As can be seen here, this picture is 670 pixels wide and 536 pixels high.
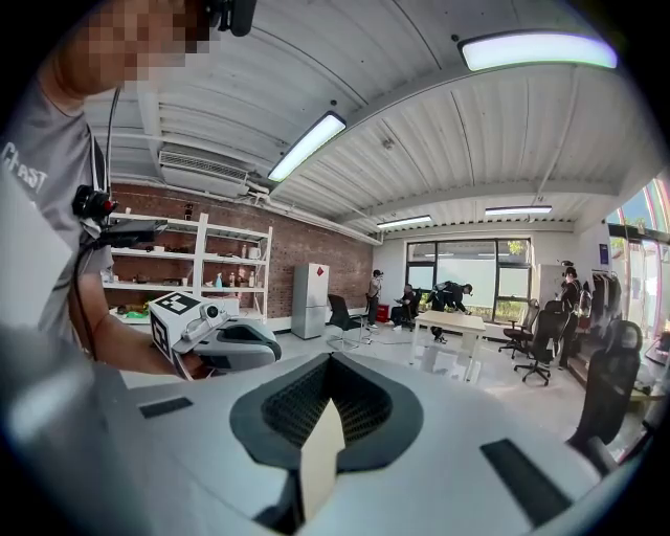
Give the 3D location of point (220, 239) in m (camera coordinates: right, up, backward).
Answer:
(-1.869, 0.600, -2.367)

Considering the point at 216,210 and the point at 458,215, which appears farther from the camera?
the point at 458,215

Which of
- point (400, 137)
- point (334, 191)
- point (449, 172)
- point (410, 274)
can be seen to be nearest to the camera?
point (400, 137)

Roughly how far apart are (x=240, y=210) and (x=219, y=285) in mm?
1503

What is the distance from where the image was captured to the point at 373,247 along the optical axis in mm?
5424

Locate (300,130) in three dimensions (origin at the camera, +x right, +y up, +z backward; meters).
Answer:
(-0.334, 1.672, -1.452)

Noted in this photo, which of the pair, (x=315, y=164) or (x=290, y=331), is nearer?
(x=315, y=164)

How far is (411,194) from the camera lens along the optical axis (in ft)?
8.714

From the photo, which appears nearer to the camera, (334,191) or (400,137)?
(400,137)

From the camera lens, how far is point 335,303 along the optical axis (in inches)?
109.31

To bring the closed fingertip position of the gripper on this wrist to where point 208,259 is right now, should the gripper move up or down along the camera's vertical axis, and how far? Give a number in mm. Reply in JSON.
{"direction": "up", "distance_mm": 255}

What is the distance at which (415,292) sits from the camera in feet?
13.750

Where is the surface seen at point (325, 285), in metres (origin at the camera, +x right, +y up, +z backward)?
(-0.098, -0.226, -3.211)

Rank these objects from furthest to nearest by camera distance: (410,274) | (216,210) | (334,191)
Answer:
(410,274), (334,191), (216,210)

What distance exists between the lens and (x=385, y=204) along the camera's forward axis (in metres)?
3.161

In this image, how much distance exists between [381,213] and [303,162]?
6.913 feet

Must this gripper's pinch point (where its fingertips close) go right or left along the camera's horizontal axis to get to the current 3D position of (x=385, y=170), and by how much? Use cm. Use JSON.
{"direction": "right", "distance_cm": 86.7}

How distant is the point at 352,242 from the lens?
15.246 ft

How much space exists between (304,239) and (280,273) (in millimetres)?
983

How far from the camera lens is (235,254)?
255.1 centimetres

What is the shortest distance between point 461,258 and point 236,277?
216.38 inches

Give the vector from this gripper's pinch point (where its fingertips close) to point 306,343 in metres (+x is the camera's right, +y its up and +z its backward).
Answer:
(-0.437, -1.261, -2.725)

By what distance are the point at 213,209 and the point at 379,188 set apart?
9.899ft

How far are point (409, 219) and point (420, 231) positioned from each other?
1741 millimetres

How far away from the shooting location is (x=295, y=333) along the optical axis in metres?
3.168

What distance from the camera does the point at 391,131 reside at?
4.524 ft

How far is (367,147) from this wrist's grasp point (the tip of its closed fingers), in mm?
2366
